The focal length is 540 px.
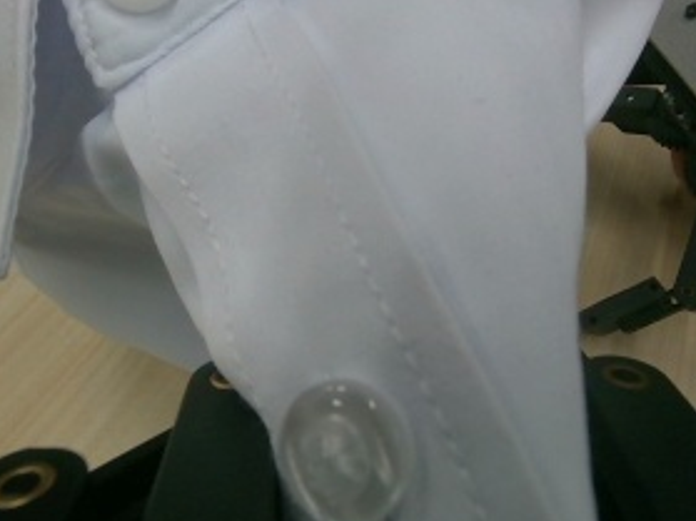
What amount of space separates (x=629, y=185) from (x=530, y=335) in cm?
27.0

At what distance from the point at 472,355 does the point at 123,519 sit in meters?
0.048

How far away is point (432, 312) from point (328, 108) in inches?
1.09

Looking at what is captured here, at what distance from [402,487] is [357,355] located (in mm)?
16

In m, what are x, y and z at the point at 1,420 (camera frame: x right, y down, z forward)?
(-0.134, 0.062, 0.209)

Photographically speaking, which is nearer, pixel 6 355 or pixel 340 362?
pixel 340 362

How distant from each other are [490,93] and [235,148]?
0.033 metres

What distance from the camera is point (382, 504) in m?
0.062

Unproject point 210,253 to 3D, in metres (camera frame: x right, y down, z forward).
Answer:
(-0.018, -0.001, 0.071)

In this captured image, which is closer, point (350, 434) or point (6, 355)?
point (350, 434)

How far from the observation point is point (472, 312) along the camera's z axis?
0.213ft

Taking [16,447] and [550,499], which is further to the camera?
[16,447]

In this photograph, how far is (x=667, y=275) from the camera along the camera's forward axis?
0.879ft

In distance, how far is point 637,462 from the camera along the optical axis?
0.198 ft

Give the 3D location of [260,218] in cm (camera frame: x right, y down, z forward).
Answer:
(-1.1, -0.5, 6.9)

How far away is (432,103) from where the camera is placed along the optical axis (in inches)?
2.67

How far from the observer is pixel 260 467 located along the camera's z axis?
0.203 feet

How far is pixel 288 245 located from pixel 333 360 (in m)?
0.015

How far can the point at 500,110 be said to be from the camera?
2.72 inches

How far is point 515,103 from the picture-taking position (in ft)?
0.229

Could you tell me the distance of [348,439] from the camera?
6.2 centimetres
